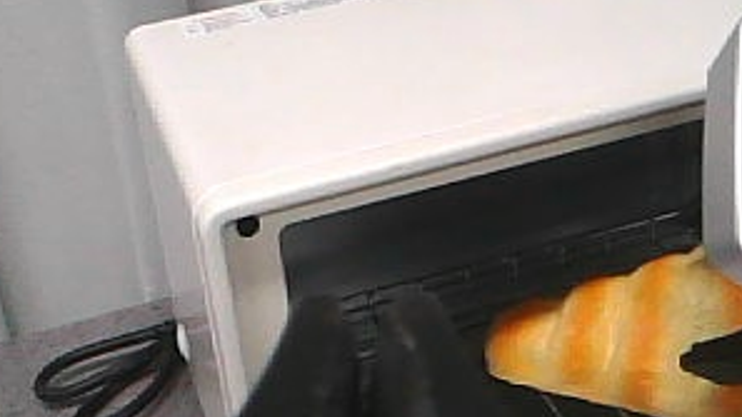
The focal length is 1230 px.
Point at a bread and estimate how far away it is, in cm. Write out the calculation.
Pixel: (608, 340)
Endpoints: (652, 414), (693, 250)
Size in the image = sqrt((693 - 652)**2 + (414 - 250)**2) = 169 px
Real size ~ 6.5 cm
Distance = focal length * real size / size in the image = 1230 * 6.5 / 169 = 47.3 cm
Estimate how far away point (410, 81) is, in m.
0.465
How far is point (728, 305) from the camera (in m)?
0.445
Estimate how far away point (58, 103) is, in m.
0.697
